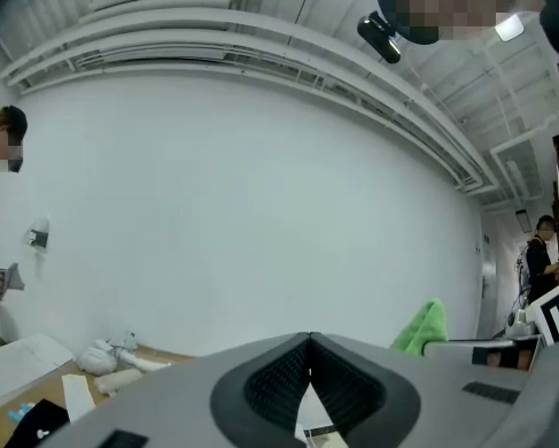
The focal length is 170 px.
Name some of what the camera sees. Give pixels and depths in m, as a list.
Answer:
- cloth [425, 326]: 0.144 m

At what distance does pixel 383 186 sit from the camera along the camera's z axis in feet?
4.259

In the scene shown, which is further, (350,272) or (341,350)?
(350,272)

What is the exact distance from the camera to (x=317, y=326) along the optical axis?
901 millimetres

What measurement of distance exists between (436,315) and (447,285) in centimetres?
194.2

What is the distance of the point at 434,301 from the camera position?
0.151m

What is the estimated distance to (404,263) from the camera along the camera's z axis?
115.2cm

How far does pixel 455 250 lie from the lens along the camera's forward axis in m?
1.381

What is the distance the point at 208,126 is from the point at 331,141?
0.895 meters

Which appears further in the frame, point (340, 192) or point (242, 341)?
point (340, 192)

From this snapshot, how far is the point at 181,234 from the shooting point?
0.900 m

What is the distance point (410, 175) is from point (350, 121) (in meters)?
0.792

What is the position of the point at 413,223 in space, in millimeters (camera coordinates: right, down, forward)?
(1196, -39, 1286)

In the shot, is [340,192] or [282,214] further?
[340,192]

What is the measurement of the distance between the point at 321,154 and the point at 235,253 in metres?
0.914

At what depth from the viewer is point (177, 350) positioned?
28.50 inches

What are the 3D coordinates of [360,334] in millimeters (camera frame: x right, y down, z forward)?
(537, 741, 930)

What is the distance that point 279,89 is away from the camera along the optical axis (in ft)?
4.378
